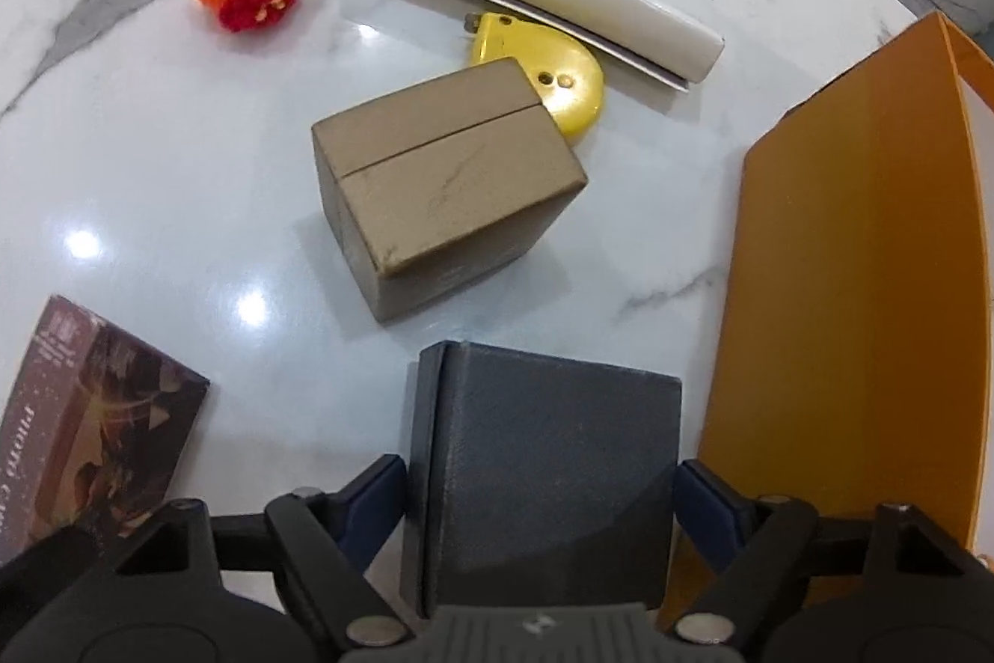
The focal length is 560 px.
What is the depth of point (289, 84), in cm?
17.3
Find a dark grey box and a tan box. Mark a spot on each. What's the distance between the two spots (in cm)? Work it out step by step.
Dark grey box: pixel (553, 430), depth ≈ 12.4 cm
Tan box: pixel (448, 182), depth ≈ 12.8 cm
Offset across the image ≈ 6.2 cm
Depth offset = 12.8 - 12.4 = 0.4 cm
Straight-line distance = √(offset across the image² + depth offset²) = √(6.2² + 0.4²) = 6.2 cm
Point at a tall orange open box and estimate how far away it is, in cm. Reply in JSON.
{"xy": [852, 279], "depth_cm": 14.7}
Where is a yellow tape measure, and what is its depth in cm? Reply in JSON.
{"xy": [553, 69], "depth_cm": 19.2}
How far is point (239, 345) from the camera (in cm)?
15.7
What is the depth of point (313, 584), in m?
0.07
